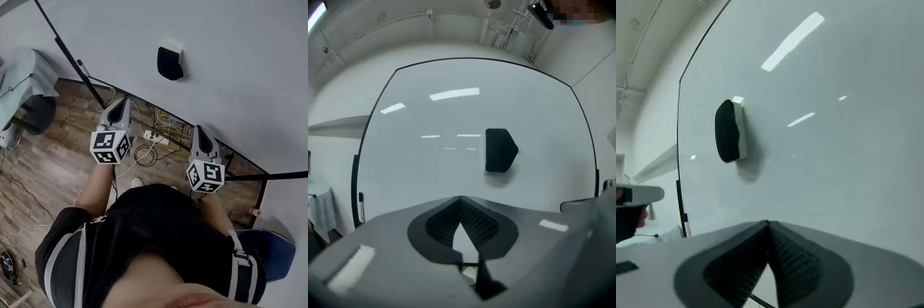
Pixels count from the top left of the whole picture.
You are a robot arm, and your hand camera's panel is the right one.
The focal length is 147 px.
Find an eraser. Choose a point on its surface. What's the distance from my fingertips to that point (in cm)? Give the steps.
Where the fingertips would meet: pixel (761, 216), depth: about 10.7 cm
Eraser: pixel (729, 132), depth: about 24.7 cm
Ahead = object depth - fingertip depth = 24.7 - 10.7 = 14.0 cm
Right of the fingertips: about -6.4 cm
Down from the fingertips: about -7.8 cm
Straight-line distance = sqrt(ahead^2 + right^2 + down^2) = sqrt(14.0^2 + (-6.4)^2 + (-7.8)^2) = 17.3 cm
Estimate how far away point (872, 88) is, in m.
0.127
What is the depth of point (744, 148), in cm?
26.1
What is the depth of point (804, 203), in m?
0.178
